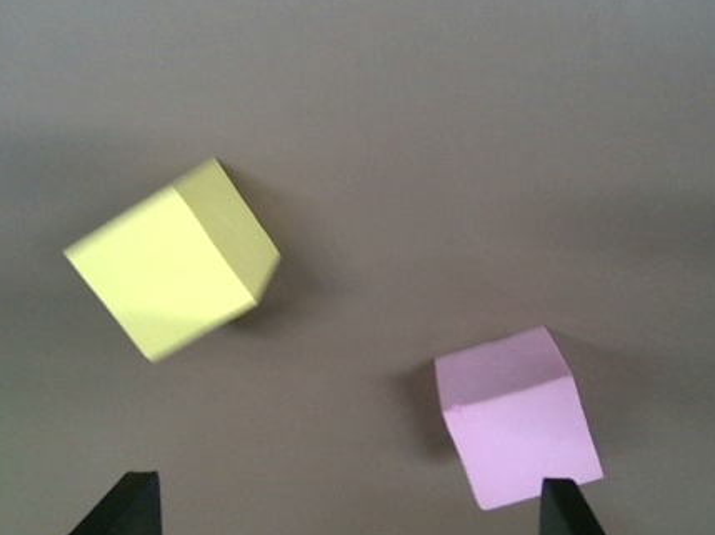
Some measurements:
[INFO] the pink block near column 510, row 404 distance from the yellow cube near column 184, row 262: 16.2 cm
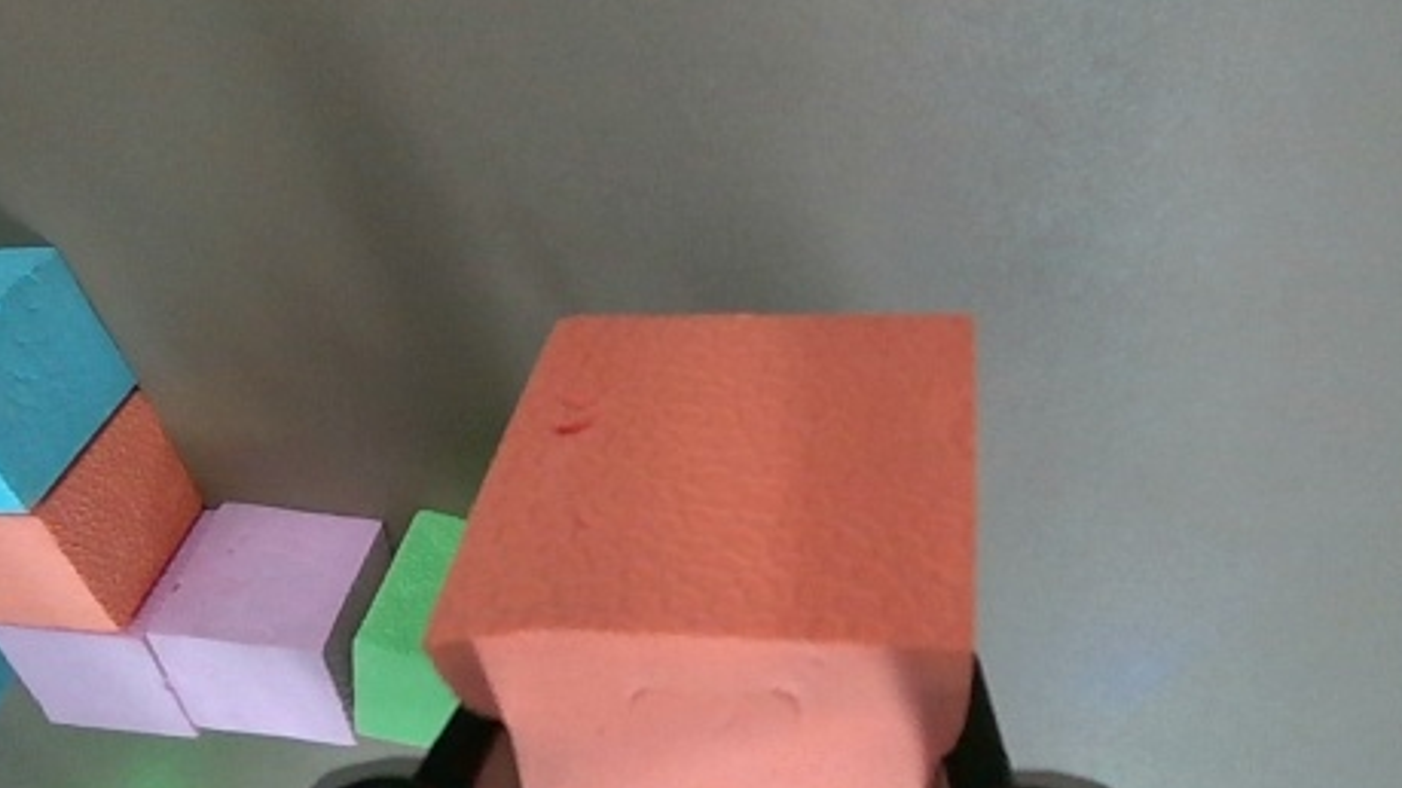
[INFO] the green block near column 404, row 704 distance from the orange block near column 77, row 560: 11.6 cm
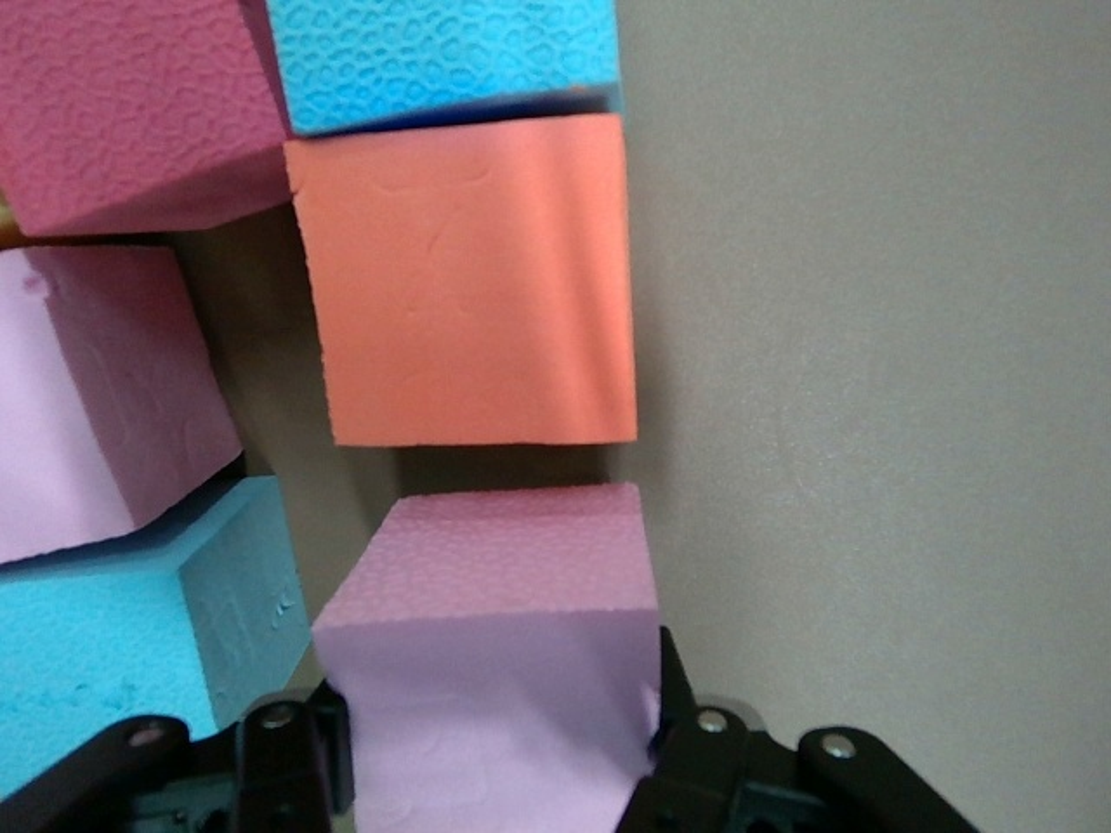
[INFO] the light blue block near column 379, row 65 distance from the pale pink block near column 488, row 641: 10.0 cm
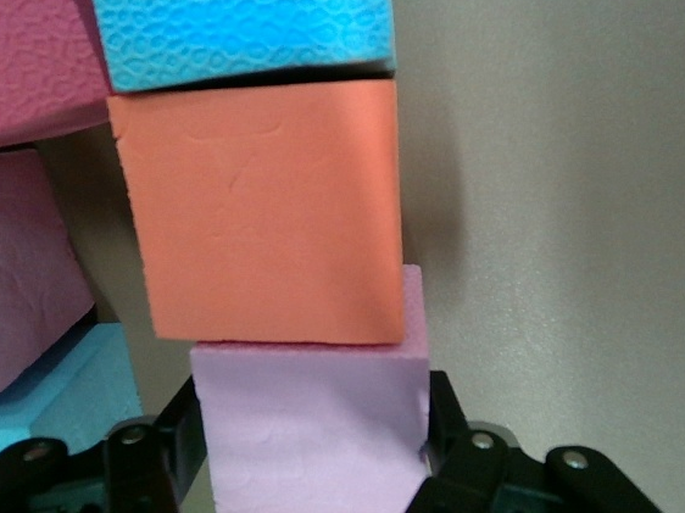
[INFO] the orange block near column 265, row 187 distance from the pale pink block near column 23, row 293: 9.8 cm
